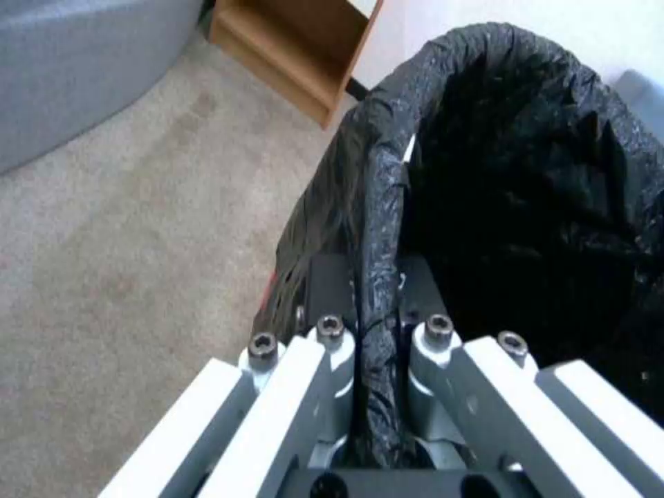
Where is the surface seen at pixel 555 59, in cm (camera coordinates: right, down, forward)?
(10.6, -6.6, 15.9)

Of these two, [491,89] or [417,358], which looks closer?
[417,358]

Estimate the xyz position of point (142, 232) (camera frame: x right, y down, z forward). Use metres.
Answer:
(-0.314, -0.018, 0.561)

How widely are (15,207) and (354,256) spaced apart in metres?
0.591

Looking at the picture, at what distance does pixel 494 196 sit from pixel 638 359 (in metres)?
0.116

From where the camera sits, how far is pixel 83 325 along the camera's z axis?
0.450 m

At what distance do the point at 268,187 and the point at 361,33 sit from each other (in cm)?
64.6

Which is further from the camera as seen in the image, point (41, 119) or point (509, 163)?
point (41, 119)

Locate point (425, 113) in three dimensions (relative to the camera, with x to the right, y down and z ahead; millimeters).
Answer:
(34, -36, 122)

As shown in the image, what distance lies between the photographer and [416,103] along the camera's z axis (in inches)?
4.65

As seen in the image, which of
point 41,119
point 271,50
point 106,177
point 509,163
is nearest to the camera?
point 509,163

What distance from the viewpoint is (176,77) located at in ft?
2.644

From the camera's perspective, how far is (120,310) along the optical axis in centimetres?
48.3

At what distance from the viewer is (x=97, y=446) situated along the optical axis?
39.5 cm

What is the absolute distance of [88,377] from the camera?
42.5cm

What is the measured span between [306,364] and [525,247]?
0.697 feet

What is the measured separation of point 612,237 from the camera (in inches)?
8.17

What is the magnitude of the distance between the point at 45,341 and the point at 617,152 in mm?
579

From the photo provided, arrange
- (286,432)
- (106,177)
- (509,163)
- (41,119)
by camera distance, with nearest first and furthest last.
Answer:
1. (286,432)
2. (509,163)
3. (41,119)
4. (106,177)

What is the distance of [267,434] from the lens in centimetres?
6.1

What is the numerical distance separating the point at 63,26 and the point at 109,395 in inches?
14.78

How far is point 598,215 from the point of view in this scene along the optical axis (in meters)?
0.205
